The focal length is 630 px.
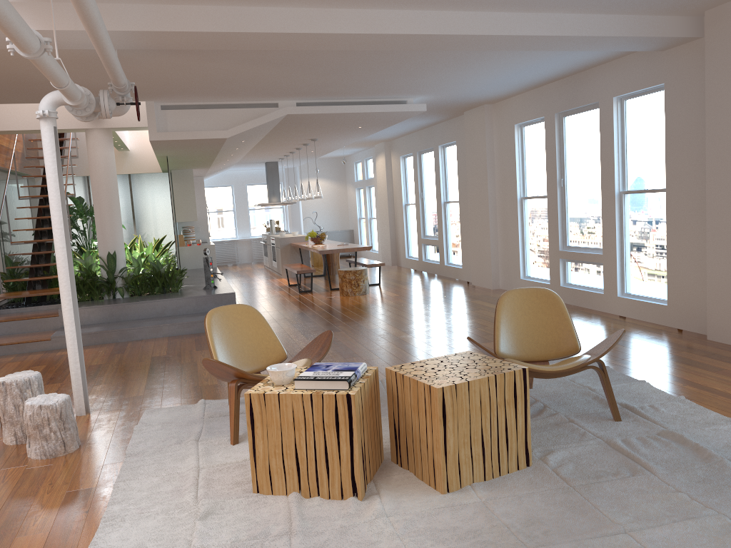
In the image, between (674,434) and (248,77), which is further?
(248,77)

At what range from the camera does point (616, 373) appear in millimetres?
4729

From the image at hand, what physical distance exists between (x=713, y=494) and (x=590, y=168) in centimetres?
509

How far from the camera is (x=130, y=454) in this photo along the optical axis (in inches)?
147

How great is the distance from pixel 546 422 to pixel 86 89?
12.8 feet

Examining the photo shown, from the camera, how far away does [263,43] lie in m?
4.73

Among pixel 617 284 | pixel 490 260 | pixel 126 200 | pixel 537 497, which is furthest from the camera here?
pixel 126 200

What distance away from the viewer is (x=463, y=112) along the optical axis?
32.3 feet

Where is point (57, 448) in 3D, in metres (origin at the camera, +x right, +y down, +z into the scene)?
(-1.84, 1.04, 3.78)

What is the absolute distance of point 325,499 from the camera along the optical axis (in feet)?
9.81

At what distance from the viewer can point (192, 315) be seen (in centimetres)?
791

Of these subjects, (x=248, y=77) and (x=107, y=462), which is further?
(x=248, y=77)

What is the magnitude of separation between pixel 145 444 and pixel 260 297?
6367 mm

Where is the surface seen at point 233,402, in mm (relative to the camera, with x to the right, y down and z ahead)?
(-794, 776, 3815)

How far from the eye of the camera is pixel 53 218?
4.40m

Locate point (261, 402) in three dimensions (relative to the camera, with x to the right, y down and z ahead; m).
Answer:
(-0.49, 0.61, 3.02)

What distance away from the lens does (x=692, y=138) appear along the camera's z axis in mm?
5706

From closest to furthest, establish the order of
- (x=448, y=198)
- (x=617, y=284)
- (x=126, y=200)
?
(x=617, y=284) < (x=448, y=198) < (x=126, y=200)

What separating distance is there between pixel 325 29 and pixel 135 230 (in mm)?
8979

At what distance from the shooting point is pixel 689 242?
19.2 ft

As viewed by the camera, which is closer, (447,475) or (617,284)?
(447,475)

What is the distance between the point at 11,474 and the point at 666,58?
6.20m

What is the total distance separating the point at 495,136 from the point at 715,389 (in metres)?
5.71
